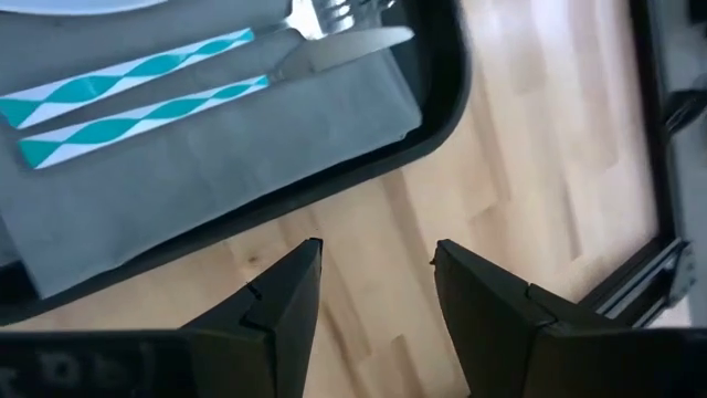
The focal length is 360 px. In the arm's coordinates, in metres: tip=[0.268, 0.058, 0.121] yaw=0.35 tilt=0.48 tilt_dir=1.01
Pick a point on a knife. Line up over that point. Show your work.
Knife: pixel (201, 97)
Where the gripper would land: (289, 213)
Offset right in the picture ≈ -0.051 m
Offset up in the picture ≈ 0.067 m
Picture right, in the arm's axes = (cos(yaw), sin(yaw)) = (cos(0.35), sin(0.35)) = (0.939, 0.343)
Picture up, in the arm's axes = (-sin(yaw), cos(yaw)) = (-0.343, 0.939)
Move = offset right * picture right + offset up * picture up = -0.051 * (0.939, 0.343) + 0.067 * (-0.343, 0.939) = (-0.071, 0.045) m
Goal = tip + move = (0.268, 0.058) + (-0.071, 0.045) = (0.197, 0.103) m
Length of the move = sqrt((-0.071)^2 + 0.045^2) = 0.084 m
Lined up before the move (within 0.02 m)? 0.084 >= 0.02, so no
